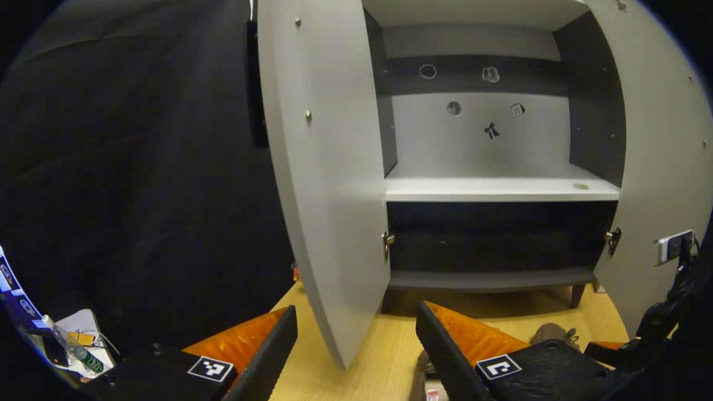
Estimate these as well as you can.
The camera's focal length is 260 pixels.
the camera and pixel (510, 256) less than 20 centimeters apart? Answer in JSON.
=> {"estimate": false}
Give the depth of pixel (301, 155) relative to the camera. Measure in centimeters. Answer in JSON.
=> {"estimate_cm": 17.2}
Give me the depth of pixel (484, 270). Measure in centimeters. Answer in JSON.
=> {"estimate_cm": 43.3}
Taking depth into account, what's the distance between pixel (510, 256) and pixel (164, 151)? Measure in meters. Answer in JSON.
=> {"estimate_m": 0.915}
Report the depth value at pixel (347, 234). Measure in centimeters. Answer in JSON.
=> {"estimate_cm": 25.5}
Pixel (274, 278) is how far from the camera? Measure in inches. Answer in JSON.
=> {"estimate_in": 38.2}
